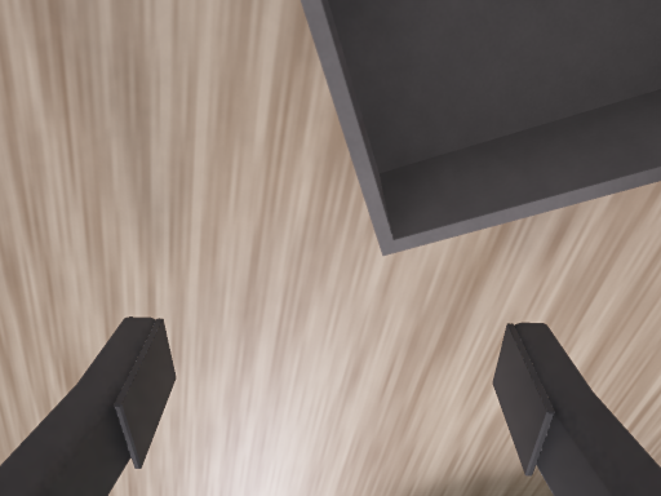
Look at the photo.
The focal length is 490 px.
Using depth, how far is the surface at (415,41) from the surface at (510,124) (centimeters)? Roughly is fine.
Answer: 3 centimeters
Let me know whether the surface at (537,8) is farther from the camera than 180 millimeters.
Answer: No
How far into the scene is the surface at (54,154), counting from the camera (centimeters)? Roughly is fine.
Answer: 12 centimeters
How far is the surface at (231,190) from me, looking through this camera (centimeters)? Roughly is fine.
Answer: 12 centimeters
